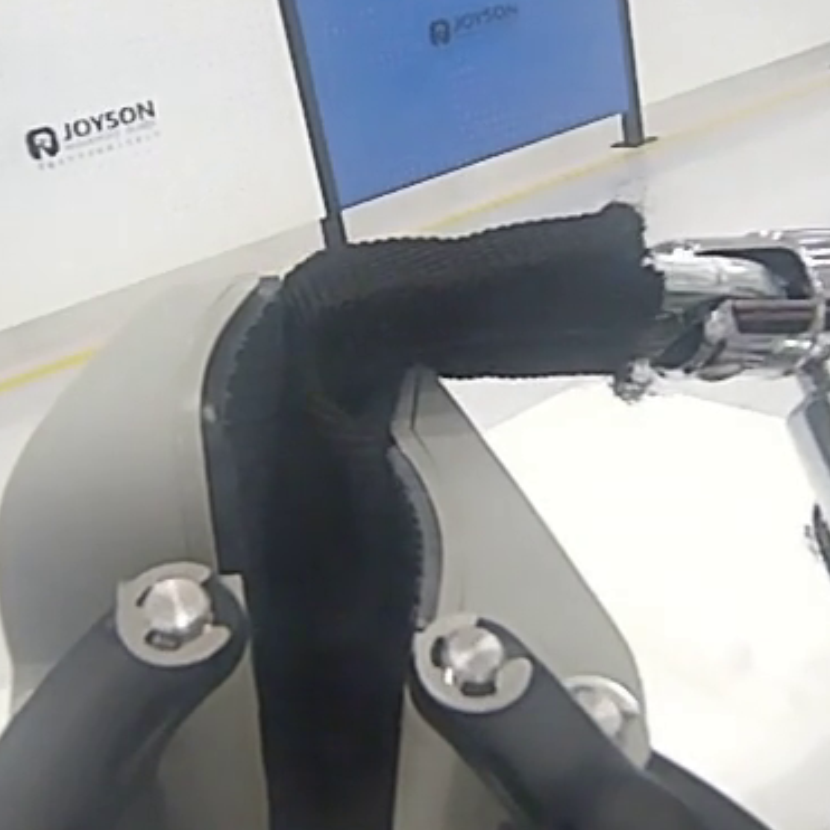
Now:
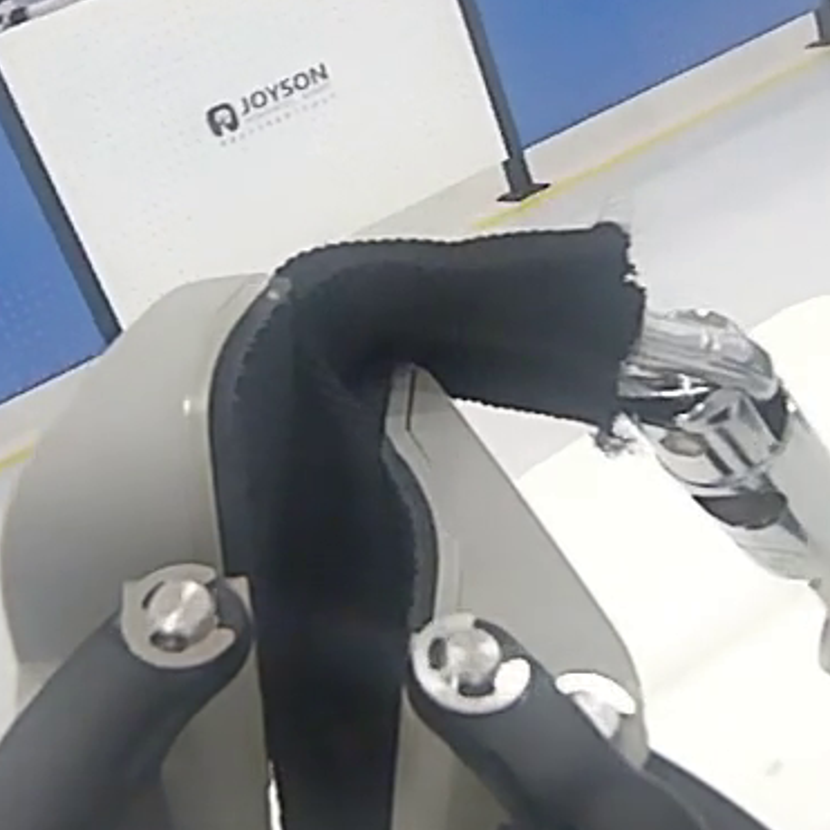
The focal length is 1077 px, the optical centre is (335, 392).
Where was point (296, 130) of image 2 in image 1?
[116, 163]
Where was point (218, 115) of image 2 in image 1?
[38, 138]
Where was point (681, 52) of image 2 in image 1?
[497, 136]
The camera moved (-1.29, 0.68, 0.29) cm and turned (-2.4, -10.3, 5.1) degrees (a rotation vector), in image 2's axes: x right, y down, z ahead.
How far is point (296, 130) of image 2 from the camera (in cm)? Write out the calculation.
In image 1: (116, 163)
Lens distortion: small
With the camera's turn undone = (116, 163) rotated by (2.4, 10.3, -5.1) degrees = (290, 133)
Disparity in x = 290 - 296 = -6 px, too small to triangulate
Estimated depth ≈ 333.4 cm
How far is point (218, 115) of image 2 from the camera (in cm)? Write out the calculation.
In image 1: (38, 138)
Lens distortion: small
With the camera's turn undone = (38, 138) rotated by (2.4, 10.3, -5.1) degrees = (214, 118)
Disparity in x = 214 - 218 = -4 px, too small to triangulate
Estimated depth ≈ 323.1 cm
